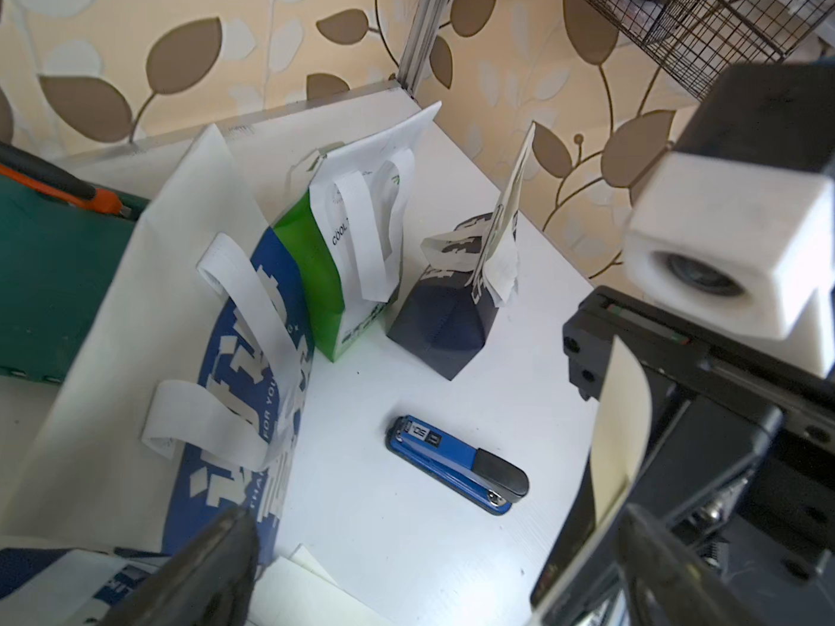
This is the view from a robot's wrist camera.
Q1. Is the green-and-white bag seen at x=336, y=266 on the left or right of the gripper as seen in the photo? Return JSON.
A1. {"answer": "left"}

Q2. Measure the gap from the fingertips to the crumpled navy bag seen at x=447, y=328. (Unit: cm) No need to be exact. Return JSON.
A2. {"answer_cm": 34}

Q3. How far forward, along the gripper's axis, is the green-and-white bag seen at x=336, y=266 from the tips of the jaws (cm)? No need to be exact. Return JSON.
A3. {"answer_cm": 24}

